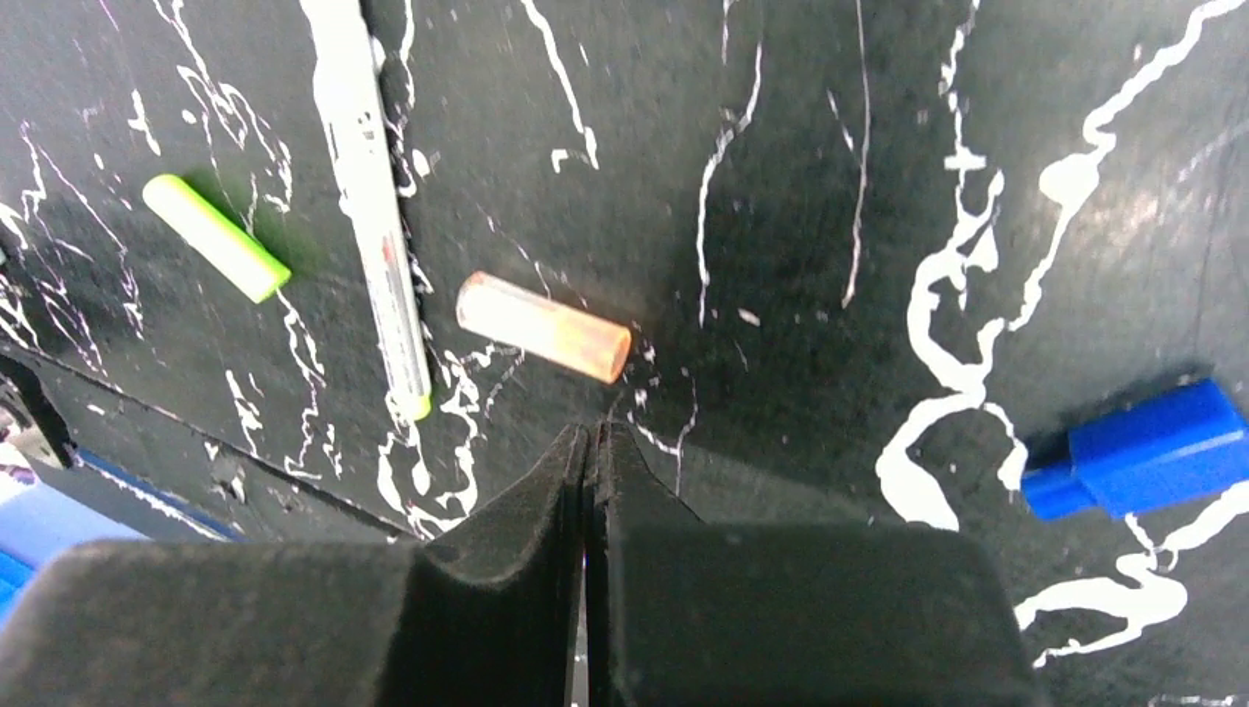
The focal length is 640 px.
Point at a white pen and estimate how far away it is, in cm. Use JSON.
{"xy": [376, 206], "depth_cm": 14.4}
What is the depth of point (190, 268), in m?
0.198
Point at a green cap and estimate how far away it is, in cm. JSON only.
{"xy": [215, 237], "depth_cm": 17.2}
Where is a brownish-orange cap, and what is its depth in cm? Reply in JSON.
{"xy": [542, 329], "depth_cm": 14.3}
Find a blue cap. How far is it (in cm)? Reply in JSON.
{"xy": [1134, 449], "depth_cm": 10.4}
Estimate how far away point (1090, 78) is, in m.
0.088
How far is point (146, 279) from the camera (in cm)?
21.1
